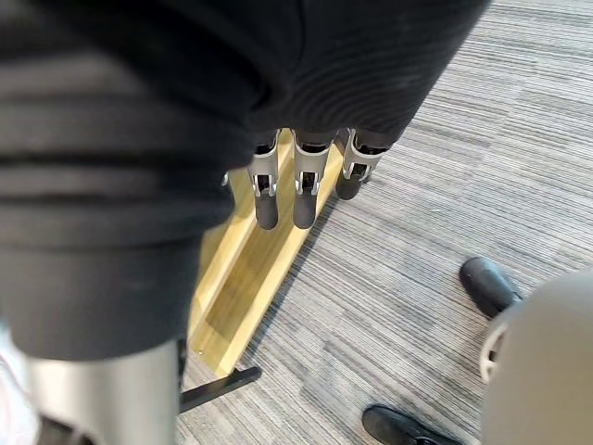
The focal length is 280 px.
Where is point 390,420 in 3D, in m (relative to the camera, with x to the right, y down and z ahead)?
(0.180, 0.330, 0.491)

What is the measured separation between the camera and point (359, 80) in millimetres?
60

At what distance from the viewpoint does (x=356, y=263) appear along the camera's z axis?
596 millimetres

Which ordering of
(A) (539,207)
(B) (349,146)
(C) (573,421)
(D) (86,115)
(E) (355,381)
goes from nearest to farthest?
(D) (86,115)
(B) (349,146)
(C) (573,421)
(A) (539,207)
(E) (355,381)

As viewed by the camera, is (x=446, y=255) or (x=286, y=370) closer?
(x=446, y=255)

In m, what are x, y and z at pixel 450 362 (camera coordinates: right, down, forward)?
(0.285, 0.227, 0.488)

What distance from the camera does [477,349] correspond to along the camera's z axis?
474mm

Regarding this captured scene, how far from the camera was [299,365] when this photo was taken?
0.614 metres

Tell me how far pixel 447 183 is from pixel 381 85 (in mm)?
562

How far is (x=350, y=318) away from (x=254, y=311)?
0.662ft

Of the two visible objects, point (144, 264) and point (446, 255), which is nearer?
point (144, 264)

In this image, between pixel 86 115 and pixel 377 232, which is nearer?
pixel 86 115

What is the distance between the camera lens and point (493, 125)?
1.701 ft

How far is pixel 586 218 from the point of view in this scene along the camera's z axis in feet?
1.422

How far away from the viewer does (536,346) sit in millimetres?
192

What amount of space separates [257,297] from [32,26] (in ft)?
1.881

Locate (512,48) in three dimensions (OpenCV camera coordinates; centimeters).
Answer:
(43.2, -35.7, 52.4)

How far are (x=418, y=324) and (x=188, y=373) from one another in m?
0.597

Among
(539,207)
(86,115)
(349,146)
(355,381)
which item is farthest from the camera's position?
(355,381)

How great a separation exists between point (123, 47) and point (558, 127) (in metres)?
0.673

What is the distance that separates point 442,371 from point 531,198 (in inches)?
13.25

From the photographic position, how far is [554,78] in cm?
48.4

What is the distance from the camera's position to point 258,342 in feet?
2.206
